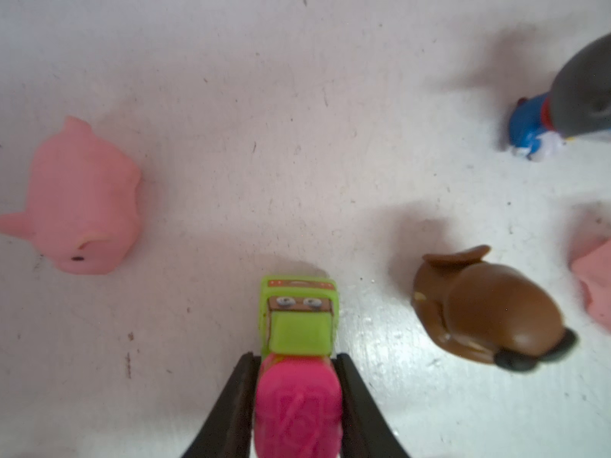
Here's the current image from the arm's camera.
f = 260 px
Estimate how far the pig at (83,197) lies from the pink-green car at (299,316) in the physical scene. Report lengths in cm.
Approx. 7.8 centimeters.
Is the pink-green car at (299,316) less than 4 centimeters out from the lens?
No.
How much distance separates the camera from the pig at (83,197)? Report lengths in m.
Approx. 0.077 meters.
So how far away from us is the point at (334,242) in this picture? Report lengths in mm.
Approx. 105 millimeters.
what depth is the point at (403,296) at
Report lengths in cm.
Approx. 10.9 centimeters.
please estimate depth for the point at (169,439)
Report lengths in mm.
Approx. 105 millimeters.
